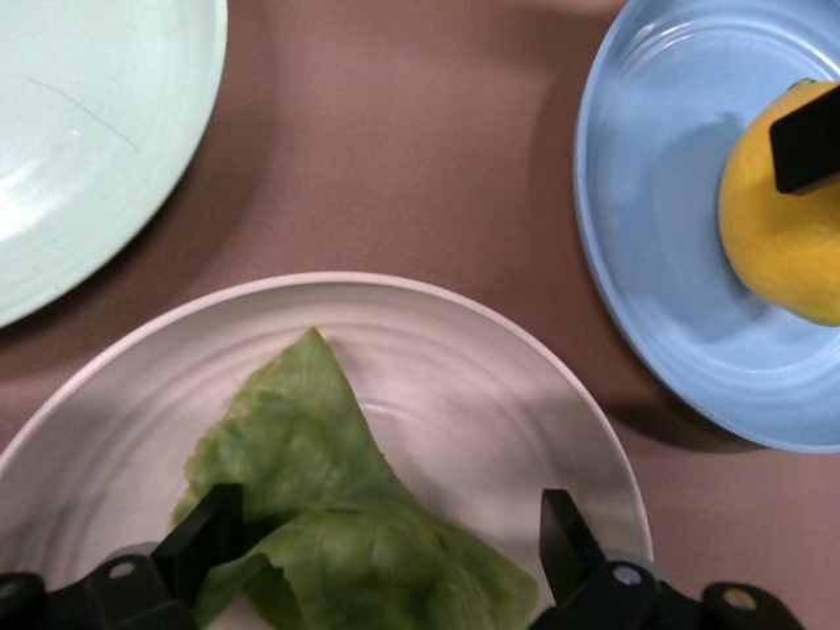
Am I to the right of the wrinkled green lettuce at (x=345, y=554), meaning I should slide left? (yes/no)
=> Yes.
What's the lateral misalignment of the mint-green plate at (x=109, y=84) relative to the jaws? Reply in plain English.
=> The off-center distance of the mint-green plate at (x=109, y=84) from the gripper centerline is 8.6 centimeters left.
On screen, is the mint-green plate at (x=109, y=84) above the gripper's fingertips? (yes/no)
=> Yes.
